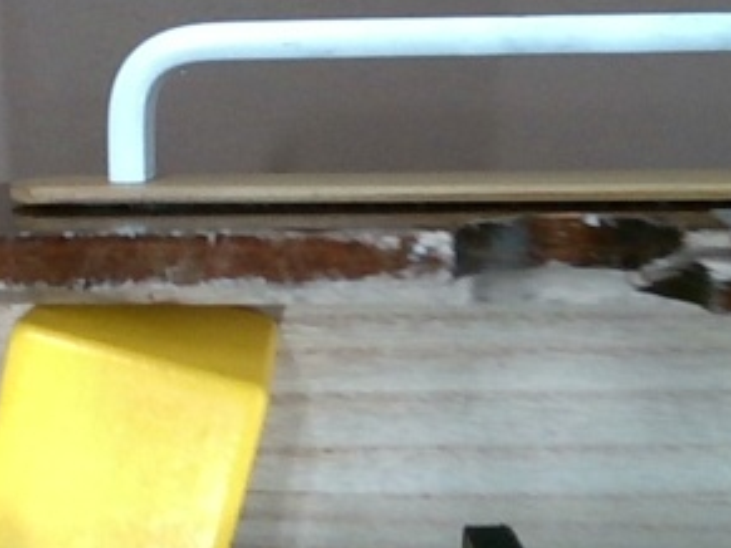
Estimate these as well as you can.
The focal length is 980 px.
Operator: When you look at this photo, can you tell me which of the two, the handle @ (563,41) or the spot at (275,285), is positioned farther away from the camera that took it?
Robot: The handle @ (563,41)
Operator: How far is the spot at (33,121) from where the picture was taken?
Robot: Approx. 318 mm
Operator: Tell me which of the spot at (435,456) and the block @ (124,453) sits nearer to the lens.
Robot: The block @ (124,453)
